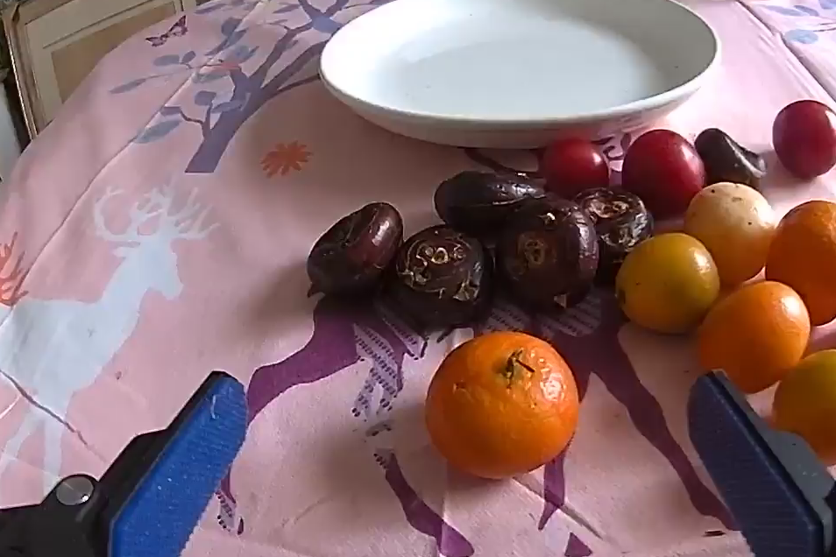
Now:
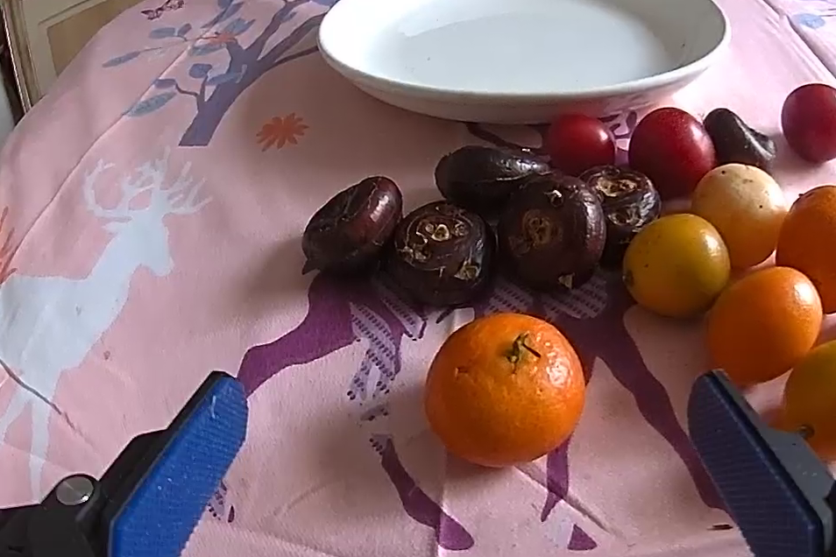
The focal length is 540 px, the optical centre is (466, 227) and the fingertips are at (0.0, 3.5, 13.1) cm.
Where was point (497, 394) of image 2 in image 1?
[493, 408]
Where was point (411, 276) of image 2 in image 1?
[412, 298]
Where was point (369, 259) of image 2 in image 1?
[371, 282]
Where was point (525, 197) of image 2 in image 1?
[520, 220]
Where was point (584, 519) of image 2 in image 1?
[580, 528]
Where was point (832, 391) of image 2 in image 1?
[820, 400]
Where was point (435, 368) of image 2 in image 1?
[434, 384]
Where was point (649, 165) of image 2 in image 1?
[642, 185]
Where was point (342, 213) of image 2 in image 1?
[345, 238]
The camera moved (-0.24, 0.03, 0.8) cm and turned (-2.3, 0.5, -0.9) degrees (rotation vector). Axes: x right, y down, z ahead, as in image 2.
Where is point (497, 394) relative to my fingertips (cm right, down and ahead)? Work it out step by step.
Same point in image 1: (493, 408)
Lens distortion: too large to triangulate
Estimated depth ≈ 13.3 cm
Right of the camera ≈ 0.8 cm
Down from the camera ≈ 4.3 cm
From the fingertips = (right, down, depth) - fingertips = (0.8, 4.3, 13.3) - (0.0, 3.5, 13.1) = (0.8, 0.8, 0.2) cm
Between the fingers? yes
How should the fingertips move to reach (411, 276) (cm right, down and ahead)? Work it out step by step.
Same point in image 1: (412, 298)
Lens distortion: small
Corrected for the turn = (412, 298) rotated by (2.3, -0.5, 0.9) degrees = (407, 275)
Parallax in x = 407 - 411 = -4 px, too small to triangulate
Estimated depth ≈ 19.2 cm
Right of the camera = (x - centre x) · depth / focal length = (411 - 466) · 19.2 / 540 = -2.0 cm
Down from the camera = (y - centre y) · depth / focal length = (276 - 227) · 19.2 / 540 = 1.7 cm
From the fingertips = (right, down, depth) - fingertips = (-2.0, 1.7, 19.2) - (0.0, 3.5, 13.1) = (-2.0, -1.8, 6.1) cm
Between the fingers? no
